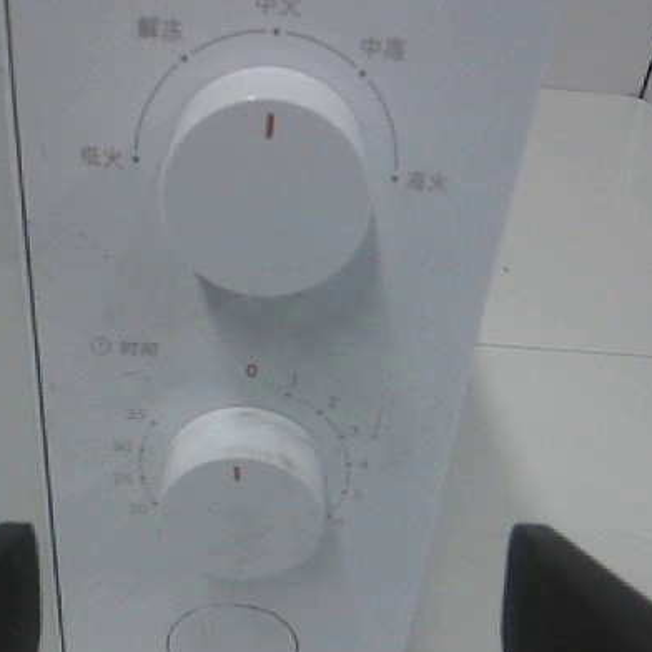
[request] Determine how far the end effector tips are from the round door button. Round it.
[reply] 0.12 metres.
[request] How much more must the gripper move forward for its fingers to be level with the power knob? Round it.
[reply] 0.04 metres.
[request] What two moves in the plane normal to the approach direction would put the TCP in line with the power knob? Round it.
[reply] Left: 0.00 metres; up: 0.05 metres.
